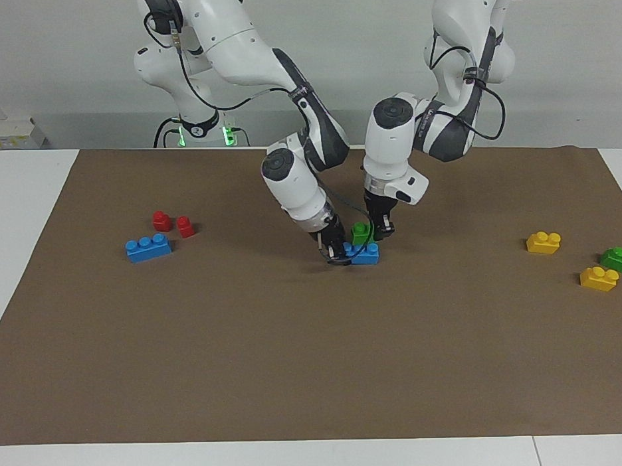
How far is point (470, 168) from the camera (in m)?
1.21
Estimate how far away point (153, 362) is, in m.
0.86
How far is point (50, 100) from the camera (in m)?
1.79
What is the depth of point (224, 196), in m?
1.13
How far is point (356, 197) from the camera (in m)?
1.13
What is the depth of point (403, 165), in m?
0.77
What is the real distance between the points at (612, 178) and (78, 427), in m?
1.47
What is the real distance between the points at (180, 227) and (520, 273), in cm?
85.7
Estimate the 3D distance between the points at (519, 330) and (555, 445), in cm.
22.7
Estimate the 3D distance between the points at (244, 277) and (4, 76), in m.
1.53
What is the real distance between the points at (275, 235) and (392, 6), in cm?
105.4
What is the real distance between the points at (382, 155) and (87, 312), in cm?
74.3
